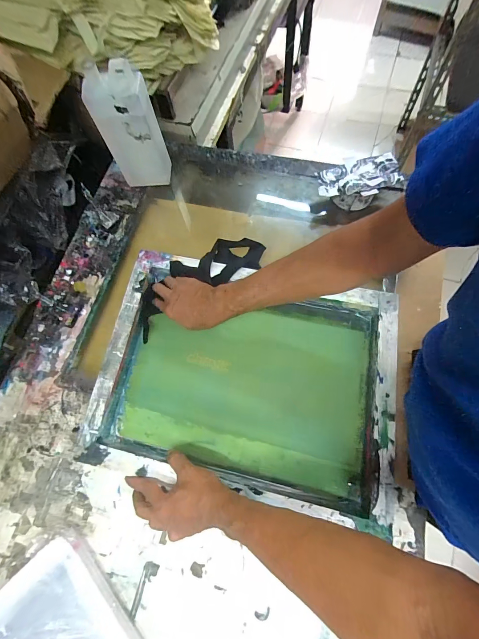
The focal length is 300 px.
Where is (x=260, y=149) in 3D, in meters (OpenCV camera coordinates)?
(0.120, -0.961, 1.704)

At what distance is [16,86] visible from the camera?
42.4 centimetres

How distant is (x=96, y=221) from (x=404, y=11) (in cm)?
231.6

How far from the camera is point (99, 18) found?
551mm

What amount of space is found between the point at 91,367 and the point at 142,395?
0.118 metres

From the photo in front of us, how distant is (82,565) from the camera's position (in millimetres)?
426

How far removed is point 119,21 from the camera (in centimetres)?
55.1

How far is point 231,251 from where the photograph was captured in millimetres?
578

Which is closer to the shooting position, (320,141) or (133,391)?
(133,391)

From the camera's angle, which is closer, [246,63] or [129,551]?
[129,551]

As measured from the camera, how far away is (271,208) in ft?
2.071

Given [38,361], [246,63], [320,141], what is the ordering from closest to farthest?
[38,361], [246,63], [320,141]

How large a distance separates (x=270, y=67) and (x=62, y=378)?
1683mm

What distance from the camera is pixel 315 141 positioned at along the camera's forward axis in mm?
1692

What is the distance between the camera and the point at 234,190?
0.644m

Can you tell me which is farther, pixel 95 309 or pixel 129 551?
pixel 95 309

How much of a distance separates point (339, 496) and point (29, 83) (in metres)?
1.015

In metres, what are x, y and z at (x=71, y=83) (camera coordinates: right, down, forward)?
(-0.357, -0.502, 0.638)

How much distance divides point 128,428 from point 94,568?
0.189 m

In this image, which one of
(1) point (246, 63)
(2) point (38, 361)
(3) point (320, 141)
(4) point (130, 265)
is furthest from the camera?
(3) point (320, 141)

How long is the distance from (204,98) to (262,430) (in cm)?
80.0

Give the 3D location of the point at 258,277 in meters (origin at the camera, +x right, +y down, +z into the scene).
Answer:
(0.027, -0.059, 0.420)

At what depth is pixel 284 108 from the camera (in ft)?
4.745
